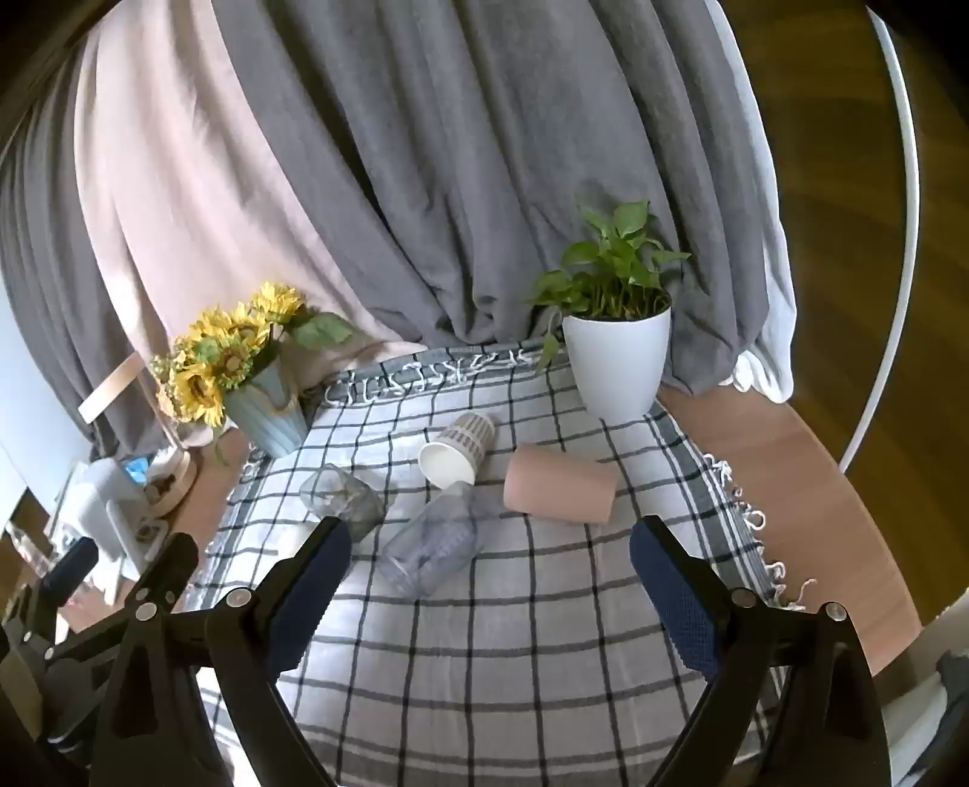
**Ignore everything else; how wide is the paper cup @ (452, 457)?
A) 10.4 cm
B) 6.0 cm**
B) 6.0 cm

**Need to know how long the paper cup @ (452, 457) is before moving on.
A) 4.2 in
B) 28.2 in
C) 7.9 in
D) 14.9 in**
A) 4.2 in

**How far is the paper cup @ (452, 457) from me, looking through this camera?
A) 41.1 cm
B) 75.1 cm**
A) 41.1 cm

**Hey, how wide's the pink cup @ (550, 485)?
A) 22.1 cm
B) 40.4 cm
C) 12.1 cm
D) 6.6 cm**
D) 6.6 cm

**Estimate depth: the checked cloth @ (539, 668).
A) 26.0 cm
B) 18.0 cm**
A) 26.0 cm

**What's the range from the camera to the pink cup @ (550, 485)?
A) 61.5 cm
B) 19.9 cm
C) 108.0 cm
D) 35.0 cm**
D) 35.0 cm

